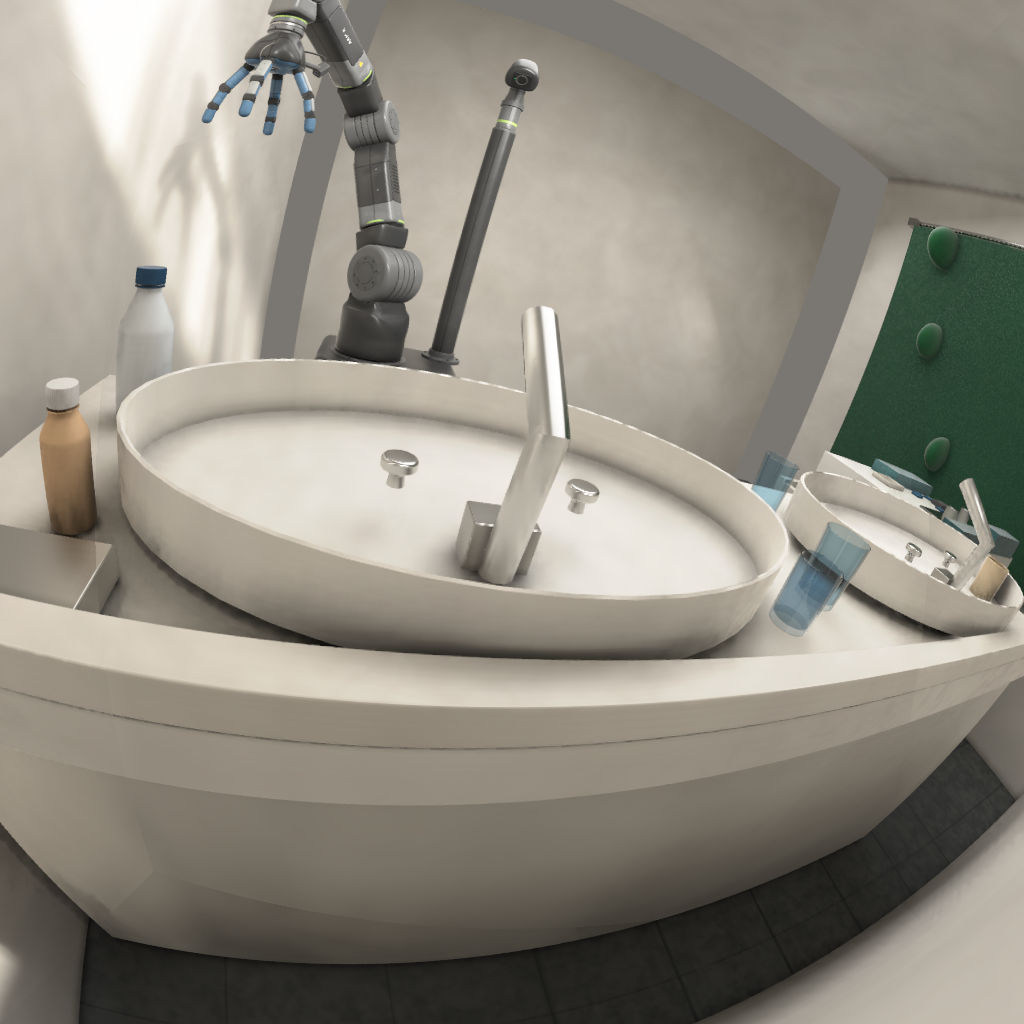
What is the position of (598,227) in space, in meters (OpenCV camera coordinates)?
(0.527, -1.732, 2.886)

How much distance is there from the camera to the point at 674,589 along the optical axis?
51.6 centimetres

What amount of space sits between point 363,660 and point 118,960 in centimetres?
98.1

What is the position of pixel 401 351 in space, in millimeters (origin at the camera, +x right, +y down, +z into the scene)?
(-226, -328, 1037)

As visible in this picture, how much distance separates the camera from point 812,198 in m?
2.999

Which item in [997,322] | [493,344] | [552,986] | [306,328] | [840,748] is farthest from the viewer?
[493,344]

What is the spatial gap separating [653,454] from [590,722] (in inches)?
19.40

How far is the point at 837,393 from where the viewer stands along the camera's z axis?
2.862m

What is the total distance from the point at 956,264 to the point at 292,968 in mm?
3586

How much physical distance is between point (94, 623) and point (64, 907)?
2.730 ft

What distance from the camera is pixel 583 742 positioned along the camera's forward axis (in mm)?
312

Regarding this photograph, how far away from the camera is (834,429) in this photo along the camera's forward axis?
9.433 ft

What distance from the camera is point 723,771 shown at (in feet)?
1.304

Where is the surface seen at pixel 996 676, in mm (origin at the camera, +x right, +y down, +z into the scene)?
(827, 281, 607)

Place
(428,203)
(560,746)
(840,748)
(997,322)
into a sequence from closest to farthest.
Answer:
(560,746) < (840,748) < (997,322) < (428,203)

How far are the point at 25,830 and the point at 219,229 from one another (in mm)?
1397

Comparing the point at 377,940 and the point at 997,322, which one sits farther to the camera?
the point at 997,322

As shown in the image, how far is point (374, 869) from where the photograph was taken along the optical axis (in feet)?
1.506

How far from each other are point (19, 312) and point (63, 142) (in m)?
0.224

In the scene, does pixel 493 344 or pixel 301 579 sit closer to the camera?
pixel 301 579

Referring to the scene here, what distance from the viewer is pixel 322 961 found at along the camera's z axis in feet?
2.156

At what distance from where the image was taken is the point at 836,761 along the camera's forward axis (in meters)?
0.627

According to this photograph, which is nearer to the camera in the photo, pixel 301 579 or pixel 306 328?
pixel 301 579
